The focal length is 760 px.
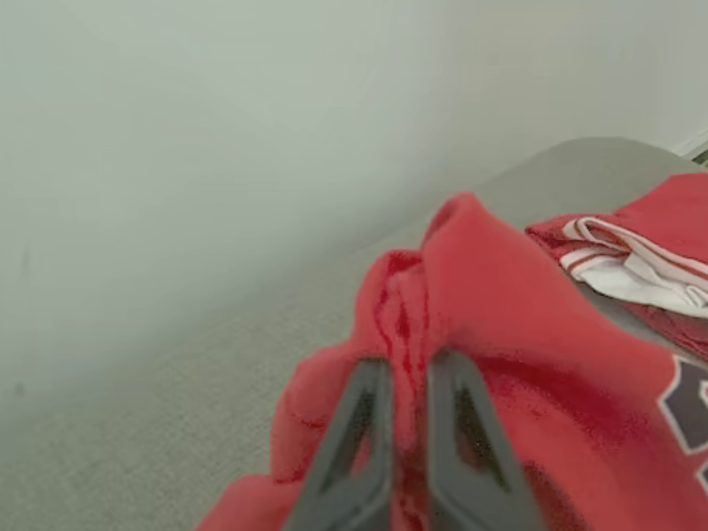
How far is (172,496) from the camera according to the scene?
0.34 metres

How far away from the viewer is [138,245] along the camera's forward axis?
20.54 inches

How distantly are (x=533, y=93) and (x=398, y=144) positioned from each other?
21.1cm

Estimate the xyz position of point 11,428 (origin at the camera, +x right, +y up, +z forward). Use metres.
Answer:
(-0.227, -0.109, 0.501)

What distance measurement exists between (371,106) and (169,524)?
40.7 cm

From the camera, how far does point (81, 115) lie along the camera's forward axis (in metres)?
0.46

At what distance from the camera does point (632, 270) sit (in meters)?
0.49

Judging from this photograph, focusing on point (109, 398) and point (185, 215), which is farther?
point (185, 215)

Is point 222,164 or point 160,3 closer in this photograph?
point 160,3

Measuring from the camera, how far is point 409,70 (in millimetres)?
655

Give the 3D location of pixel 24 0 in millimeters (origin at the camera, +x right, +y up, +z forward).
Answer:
(-169, 135, 412)

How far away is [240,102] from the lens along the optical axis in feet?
1.76

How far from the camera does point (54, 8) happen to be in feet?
1.39

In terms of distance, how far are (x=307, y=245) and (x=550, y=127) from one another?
372mm

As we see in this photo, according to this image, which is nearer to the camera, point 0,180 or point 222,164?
point 0,180

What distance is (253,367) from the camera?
42.5cm

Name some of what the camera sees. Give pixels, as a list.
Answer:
- soft red garment (600, 432)

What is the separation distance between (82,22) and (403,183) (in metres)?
0.34
